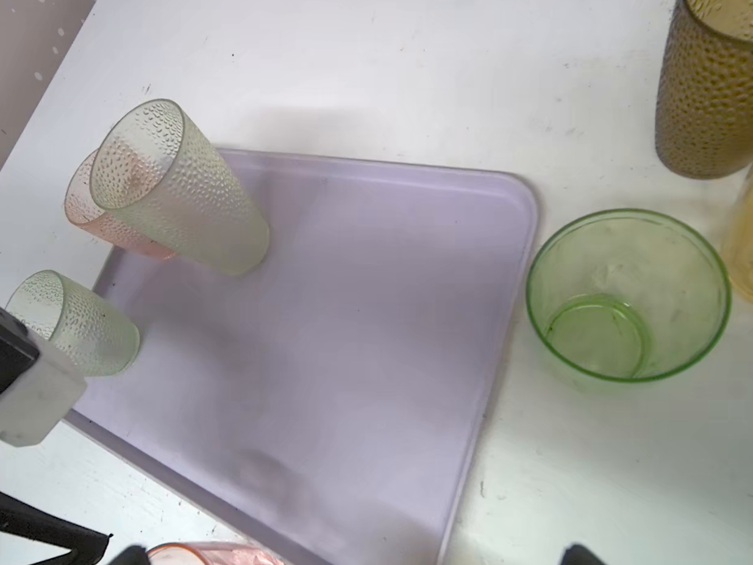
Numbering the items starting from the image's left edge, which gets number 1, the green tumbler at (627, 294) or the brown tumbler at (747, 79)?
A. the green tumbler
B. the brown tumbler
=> A.
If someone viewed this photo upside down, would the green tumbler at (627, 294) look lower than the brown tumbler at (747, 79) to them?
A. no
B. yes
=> A.
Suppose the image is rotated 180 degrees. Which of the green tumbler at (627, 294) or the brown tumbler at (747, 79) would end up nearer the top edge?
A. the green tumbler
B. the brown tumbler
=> A.
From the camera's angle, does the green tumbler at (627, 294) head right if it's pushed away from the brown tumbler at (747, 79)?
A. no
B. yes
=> A.
